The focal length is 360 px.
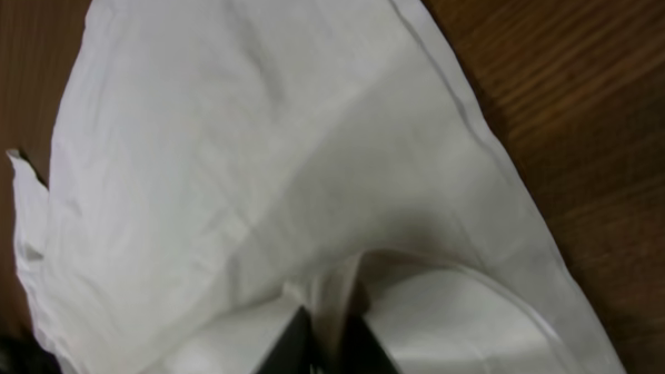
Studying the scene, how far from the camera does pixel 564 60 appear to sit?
4.63 inches

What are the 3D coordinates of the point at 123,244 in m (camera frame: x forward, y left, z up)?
(0.323, 0.190, -0.052)

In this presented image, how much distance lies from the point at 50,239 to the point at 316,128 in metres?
0.431

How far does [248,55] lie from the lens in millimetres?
189

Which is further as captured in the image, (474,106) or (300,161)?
(300,161)

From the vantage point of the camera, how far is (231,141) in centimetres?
21.3

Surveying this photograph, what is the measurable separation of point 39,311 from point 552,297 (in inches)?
26.93

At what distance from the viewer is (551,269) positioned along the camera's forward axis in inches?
5.26

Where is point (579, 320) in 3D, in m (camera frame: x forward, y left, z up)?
(0.132, -0.091, -0.049)

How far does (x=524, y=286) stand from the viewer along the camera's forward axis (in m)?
0.140

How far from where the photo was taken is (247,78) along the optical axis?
0.637ft

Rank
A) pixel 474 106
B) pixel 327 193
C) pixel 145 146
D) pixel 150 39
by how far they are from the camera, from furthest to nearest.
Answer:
pixel 145 146
pixel 150 39
pixel 327 193
pixel 474 106

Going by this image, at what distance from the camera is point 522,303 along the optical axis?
0.142 metres

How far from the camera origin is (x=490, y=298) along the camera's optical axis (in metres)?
0.149

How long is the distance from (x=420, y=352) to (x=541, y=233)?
0.266ft

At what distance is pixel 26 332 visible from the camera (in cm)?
61.9

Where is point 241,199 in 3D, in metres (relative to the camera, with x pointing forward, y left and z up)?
(0.220, 0.056, -0.008)

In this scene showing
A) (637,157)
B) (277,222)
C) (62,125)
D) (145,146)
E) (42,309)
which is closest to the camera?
(637,157)

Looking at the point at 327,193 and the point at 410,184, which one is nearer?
the point at 410,184

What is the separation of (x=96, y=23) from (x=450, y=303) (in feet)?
0.990

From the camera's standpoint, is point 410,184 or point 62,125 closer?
point 410,184

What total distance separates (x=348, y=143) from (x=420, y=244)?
0.057 metres

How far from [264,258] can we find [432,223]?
0.111 metres
